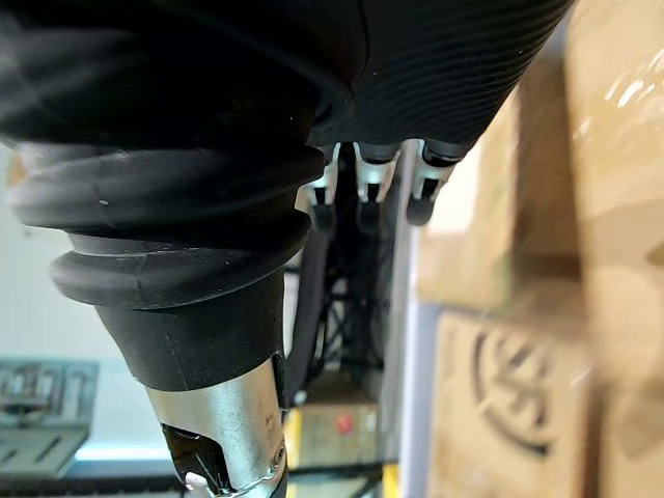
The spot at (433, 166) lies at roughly 134 millimetres from the camera.
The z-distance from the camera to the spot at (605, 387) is 122 millimetres.
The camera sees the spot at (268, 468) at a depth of 96 millimetres.
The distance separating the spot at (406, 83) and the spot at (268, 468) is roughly 115 millimetres.
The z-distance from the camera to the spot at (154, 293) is 58 millimetres.
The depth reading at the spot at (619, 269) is 120 millimetres.
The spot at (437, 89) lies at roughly 79 millimetres from the camera.
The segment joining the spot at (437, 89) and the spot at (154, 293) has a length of 80 millimetres.
